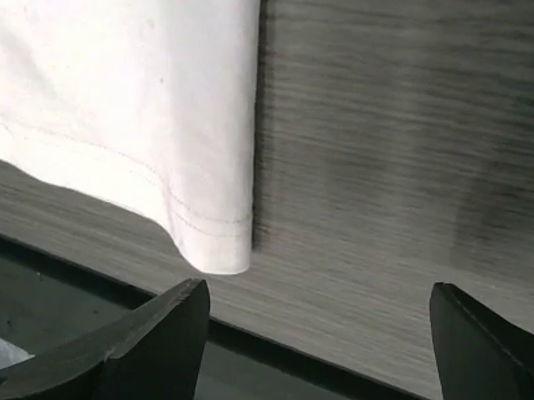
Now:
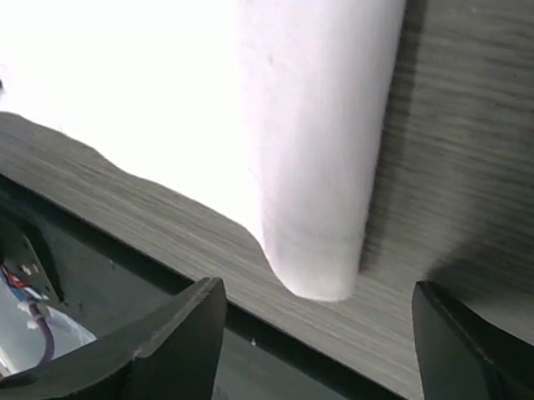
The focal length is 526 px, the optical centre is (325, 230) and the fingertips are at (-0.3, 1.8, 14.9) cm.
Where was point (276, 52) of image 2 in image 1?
[165, 75]
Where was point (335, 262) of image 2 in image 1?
[231, 241]
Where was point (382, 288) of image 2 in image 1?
[279, 262]
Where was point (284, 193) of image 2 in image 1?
[183, 188]
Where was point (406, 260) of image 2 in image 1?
[295, 236]
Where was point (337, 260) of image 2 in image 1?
[232, 239]
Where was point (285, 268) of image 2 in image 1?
[191, 252]
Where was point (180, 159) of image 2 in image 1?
[98, 170]
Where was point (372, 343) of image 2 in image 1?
[282, 312]
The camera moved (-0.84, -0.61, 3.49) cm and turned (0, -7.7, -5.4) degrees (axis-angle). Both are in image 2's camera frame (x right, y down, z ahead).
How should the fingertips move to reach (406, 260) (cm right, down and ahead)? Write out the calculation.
In image 1: (295, 236)
Lens distortion: small
Corrected for the turn = (295, 236) rotated by (0, 7.7, 5.4) degrees = (365, 236)
Parallax in x = 365 - 406 = -41 px
Pixels from centre = 365 - 325 = 40 px
Depth = (focal length * move right - pixels from centre * move ahead) / parallax = (526 * (-0.84) - 40 * 3.49) / (-41) = (-441.84 - 139.6) / (-41) = -581.44 / (-41) = 14.2 cm
Right of the camera = (x - centre x) * depth / focal length = (406 - 325) * 14.2 / 526 = 2.2 cm
Down from the camera = (y - centre y) * depth / focal length = (260 - 230) * 14.2 / 526 = 0.8 cm
From the fingertips = (right, down, depth) - fingertips = (2.2, 0.8, 14.2) - (-0.3, 1.8, 14.9) = (2.5, -1.0, -0.7) cm
If I closed now, would that point be between the fingertips? maybe
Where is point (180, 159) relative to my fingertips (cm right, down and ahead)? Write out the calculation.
In image 1: (98, 170)
Lens distortion: small
Corrected for the turn = (98, 170) rotated by (0, 7.7, 5.4) degrees = (184, 156)
Parallax in x = 184 - 180 = 4 px, too small to triangulate
Depth ~ 19.6 cm
Right of the camera = (x - centre x) * depth / focal length = (180 - 325) * 19.6 / 526 = -5.4 cm
Down from the camera = (y - centre y) * depth / focal length = (159 - 230) * 19.6 / 526 = -2.6 cm
From the fingertips = (right, down, depth) - fingertips = (-5.4, -2.6, 19.6) - (-0.3, 1.8, 14.9) = (-5.1, -4.4, 4.7) cm
If I closed now, would that point be between the fingertips? no
